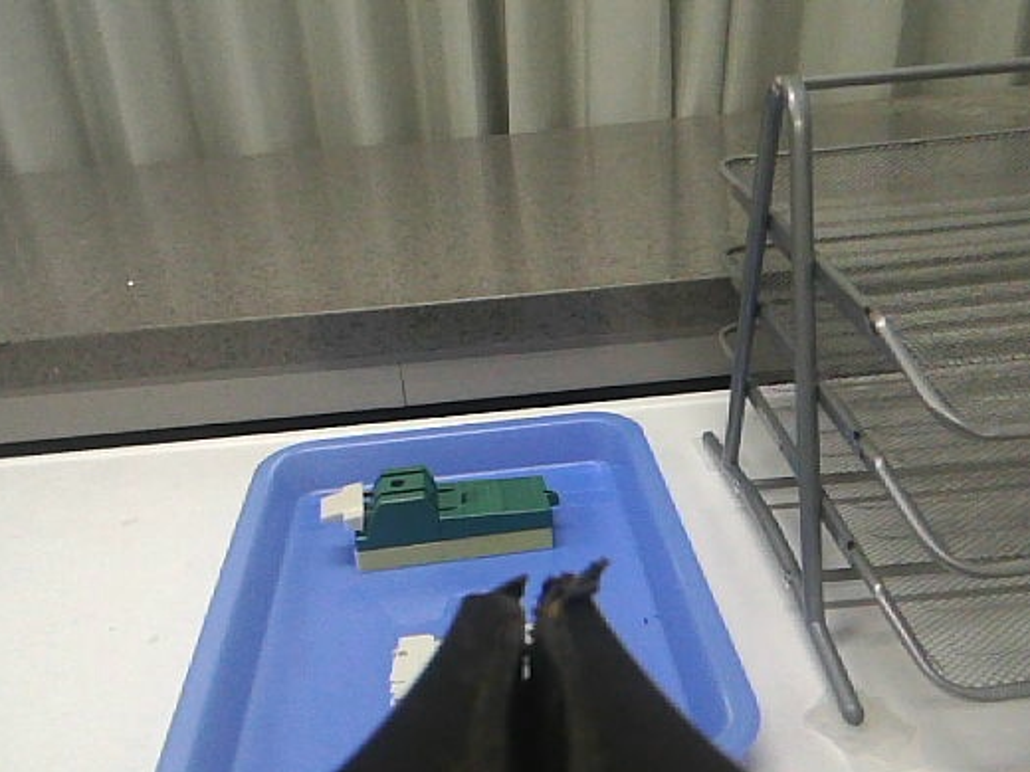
In real life, the green component at (484, 515) is about 11.8 cm long.
A string stretched from the blue tray at (286, 691) to the green component at (484, 515) would measure 15.0 cm.
The z-distance from the camera to the green component at (484, 515) is 57.6 cm.
From the image, the width of the green component at (484, 515) is estimated at 4.7 cm.
From the viewpoint of this photo, the blue tray at (286, 691) is 49.8 cm away.
